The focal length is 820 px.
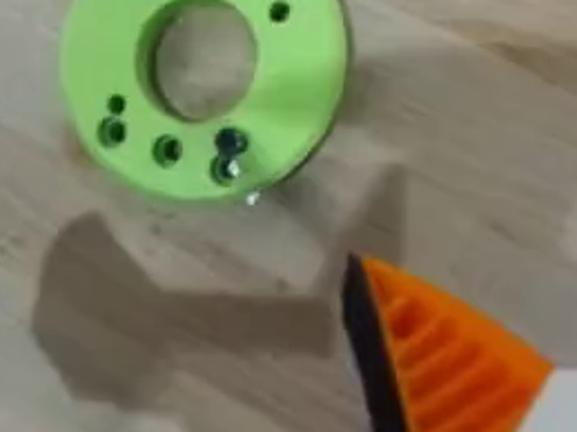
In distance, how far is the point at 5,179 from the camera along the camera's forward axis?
11.10 inches

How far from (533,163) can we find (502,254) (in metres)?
0.030

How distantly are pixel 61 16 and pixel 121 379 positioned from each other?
130 millimetres

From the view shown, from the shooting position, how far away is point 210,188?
0.258 m

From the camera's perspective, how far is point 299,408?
0.281 meters

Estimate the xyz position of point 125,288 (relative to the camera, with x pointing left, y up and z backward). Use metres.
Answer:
(0.057, -0.025, -0.282)

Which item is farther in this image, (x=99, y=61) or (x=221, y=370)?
(x=221, y=370)

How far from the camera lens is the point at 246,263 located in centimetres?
28.0

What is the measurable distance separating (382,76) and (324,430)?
0.391 feet

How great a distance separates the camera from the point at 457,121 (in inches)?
10.84

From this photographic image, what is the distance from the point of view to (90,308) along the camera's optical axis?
0.283 meters

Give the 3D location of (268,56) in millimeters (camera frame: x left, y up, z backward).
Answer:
(7, 48, -256)

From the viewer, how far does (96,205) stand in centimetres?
28.1

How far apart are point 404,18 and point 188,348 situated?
129mm

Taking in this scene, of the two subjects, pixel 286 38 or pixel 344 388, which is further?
pixel 344 388

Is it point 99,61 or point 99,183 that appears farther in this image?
point 99,183

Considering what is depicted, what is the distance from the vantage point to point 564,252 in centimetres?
27.5

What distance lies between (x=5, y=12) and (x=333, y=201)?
5.19 inches

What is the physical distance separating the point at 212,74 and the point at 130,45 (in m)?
0.032

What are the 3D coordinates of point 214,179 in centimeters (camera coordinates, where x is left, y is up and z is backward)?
(2.3, 1.2, -25.8)

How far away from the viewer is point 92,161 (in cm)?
28.0
